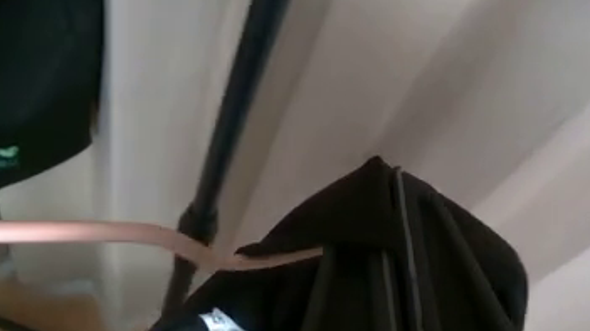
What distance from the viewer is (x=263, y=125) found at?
2.089 feet

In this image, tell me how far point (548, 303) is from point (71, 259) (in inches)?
35.56

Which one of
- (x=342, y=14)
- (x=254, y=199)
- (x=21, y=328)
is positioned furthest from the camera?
(x=21, y=328)

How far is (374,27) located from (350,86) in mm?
80

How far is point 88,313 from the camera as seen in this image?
4.089 ft

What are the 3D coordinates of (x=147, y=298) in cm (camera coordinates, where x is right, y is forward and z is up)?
(-30.8, 118.2, -28.2)

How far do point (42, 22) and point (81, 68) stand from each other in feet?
0.212

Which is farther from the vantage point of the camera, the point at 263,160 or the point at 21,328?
the point at 21,328

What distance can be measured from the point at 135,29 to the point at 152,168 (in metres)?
0.252

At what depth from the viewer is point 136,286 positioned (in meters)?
1.111

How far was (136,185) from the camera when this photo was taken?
822mm

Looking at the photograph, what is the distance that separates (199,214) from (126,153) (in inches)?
12.75

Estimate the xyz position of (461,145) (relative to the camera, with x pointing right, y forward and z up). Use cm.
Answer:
(18.3, 59.3, 2.2)

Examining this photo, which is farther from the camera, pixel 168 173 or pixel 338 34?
pixel 168 173

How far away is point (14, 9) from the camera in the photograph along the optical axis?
52.8 centimetres

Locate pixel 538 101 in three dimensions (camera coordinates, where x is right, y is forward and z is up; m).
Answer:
(0.228, 0.502, 0.060)

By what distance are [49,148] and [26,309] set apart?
2.270ft

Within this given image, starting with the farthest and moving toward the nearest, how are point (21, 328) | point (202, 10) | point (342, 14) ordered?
point (21, 328)
point (202, 10)
point (342, 14)

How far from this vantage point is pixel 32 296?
1235mm

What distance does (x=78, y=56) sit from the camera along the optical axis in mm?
591

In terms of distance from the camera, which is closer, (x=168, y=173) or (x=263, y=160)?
(x=263, y=160)

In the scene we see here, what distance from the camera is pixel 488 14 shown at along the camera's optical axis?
51.7 centimetres

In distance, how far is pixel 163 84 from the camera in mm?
680
